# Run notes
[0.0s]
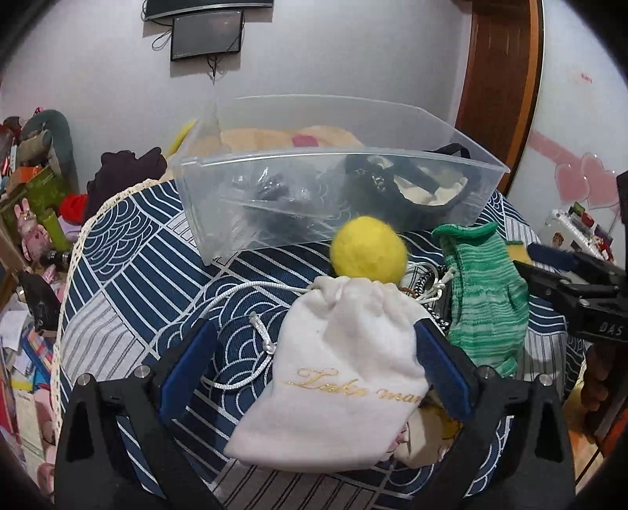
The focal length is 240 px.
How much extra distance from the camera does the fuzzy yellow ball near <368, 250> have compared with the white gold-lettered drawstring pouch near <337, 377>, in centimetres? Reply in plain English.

The depth of the fuzzy yellow ball near <368, 250> minus the depth of the white gold-lettered drawstring pouch near <337, 377> comes out to 4.0 cm.

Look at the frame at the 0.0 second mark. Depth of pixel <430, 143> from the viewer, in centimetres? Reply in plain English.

Pixel <430, 143> appears at a camera distance of 25.2 cm.

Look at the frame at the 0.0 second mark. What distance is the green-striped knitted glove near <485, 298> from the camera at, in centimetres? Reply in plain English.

The distance between the lens and the green-striped knitted glove near <485, 298> is 10.7 cm.

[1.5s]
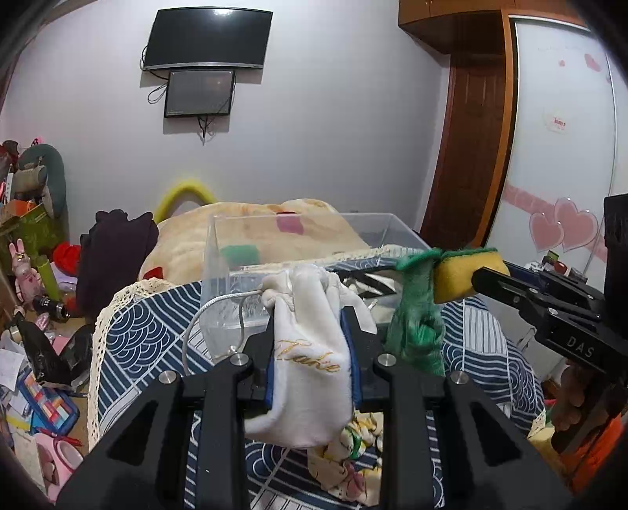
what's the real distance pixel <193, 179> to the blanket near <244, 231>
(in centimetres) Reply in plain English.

Going straight from pixel <193, 179> to the blanket near <244, 231> covers 127.6 cm.

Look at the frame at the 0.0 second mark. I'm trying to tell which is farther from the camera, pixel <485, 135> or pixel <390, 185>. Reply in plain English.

Of pixel <485, 135> and pixel <390, 185>, the one farther from the camera is pixel <485, 135>.

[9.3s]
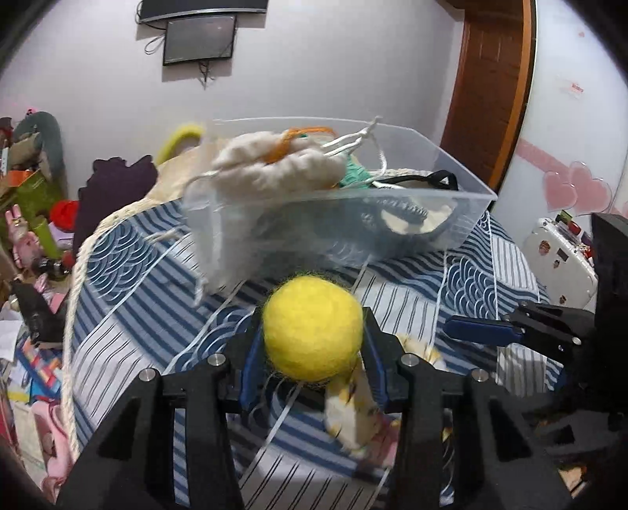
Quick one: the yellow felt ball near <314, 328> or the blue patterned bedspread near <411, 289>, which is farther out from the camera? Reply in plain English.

From the camera's viewpoint, the farther of the blue patterned bedspread near <411, 289> and the yellow felt ball near <314, 328> is the blue patterned bedspread.

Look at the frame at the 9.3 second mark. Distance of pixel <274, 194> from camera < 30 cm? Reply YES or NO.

YES

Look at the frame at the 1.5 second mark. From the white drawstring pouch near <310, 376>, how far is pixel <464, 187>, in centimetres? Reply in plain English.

The distance separating the white drawstring pouch near <310, 376> and pixel <464, 187> is roughly 223.1 cm.

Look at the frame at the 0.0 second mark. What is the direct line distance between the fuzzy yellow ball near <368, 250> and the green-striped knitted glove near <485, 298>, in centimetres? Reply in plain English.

Measured in 3D, the distance from the fuzzy yellow ball near <368, 250> to the green-striped knitted glove near <485, 298> is 7.3 cm.

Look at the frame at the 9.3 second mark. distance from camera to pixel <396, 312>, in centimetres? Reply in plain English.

Relative to the camera, pixel <396, 312> sits at a depth of 17.0 cm.

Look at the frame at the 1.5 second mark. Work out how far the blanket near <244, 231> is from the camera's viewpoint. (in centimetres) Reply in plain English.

The distance from the camera to the blanket near <244, 231> is 28.4 cm.

